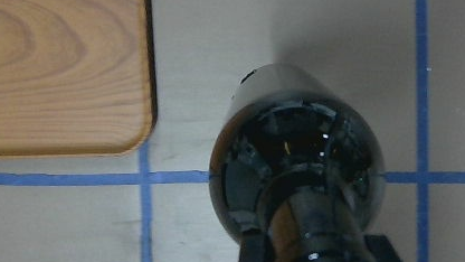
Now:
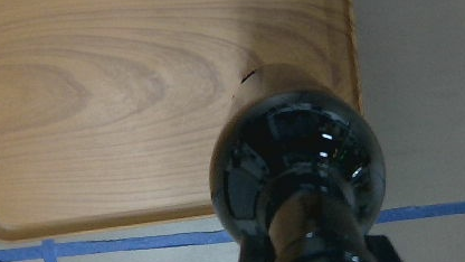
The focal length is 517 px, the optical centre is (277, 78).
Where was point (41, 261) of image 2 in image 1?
out of view
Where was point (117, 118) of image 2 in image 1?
out of view
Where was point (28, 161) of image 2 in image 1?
out of view
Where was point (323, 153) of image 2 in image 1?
moved
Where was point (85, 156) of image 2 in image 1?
out of view
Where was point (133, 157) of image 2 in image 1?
out of view
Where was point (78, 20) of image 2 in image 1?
out of view
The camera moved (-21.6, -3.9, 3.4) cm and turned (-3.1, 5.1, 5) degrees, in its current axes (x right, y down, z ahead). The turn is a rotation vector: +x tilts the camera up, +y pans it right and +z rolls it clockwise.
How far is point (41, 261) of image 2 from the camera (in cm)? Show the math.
Match in image 1: out of view, so can't triangulate
Estimated depth ≈ 41.0 cm
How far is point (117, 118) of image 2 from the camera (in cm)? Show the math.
Match in image 1: out of view, so can't triangulate
Estimated depth ≈ 39.9 cm
